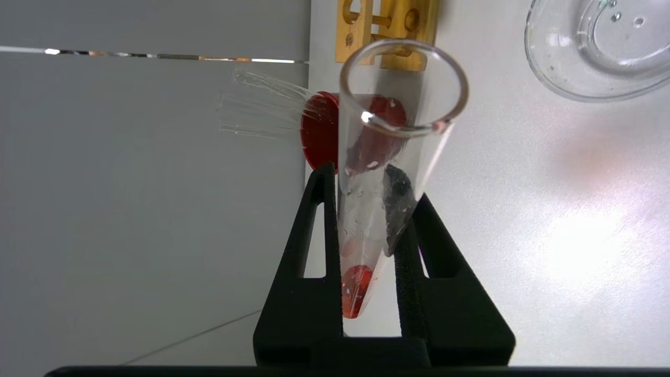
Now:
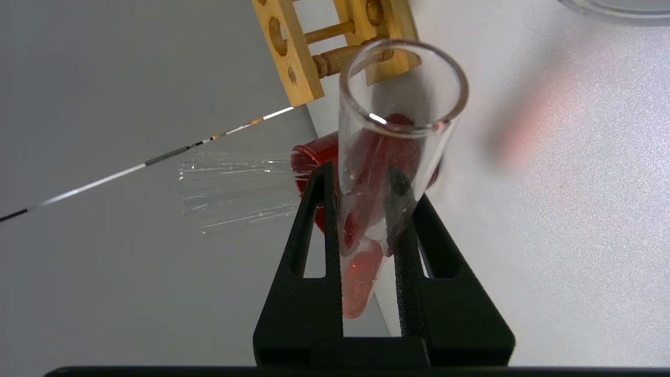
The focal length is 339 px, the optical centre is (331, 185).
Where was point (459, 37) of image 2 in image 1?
[461, 63]
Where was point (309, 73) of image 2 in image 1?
[365, 43]
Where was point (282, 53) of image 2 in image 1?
[348, 22]
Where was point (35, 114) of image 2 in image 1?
out of view
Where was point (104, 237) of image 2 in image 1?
[97, 108]
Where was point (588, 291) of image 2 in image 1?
[476, 249]
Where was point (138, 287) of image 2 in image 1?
[111, 165]
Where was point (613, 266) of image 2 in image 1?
[496, 233]
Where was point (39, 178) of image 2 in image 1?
[55, 27]
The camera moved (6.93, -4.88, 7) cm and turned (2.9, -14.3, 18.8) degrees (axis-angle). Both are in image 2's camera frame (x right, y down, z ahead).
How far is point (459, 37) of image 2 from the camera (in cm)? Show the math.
Same point in image 1: (461, 63)
Lens distortion: small
Corrected for the turn = (461, 63) rotated by (-2.9, 14.3, -18.8) degrees = (513, 15)
Parallax in x = 513 - 459 = 54 px
Pixels from centre = 513 - 331 = 182 px
Depth = (focal length · move right - pixels from centre · move ahead) / parallax = (339 · 6.93 - 182 · 7) / 54 = (2349.27 - 1274) / 54 = 1075.27 / 54 = 19.9 cm
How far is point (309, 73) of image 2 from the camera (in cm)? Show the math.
Same point in image 1: (365, 43)
Lens distortion: small
Corrected for the turn = (365, 43) rotated by (-2.9, 14.3, -18.8) degrees = (404, 40)
Parallax in x = 404 - 309 = 95 px
Pixels from centre = 404 - 331 = 73 px
Depth = (focal length · move right - pixels from centre · move ahead) / parallax = (339 · 6.93 - 73 · 7) / 95 = (2349.27 - 511) / 95 = 1838.27 / 95 = 19.4 cm
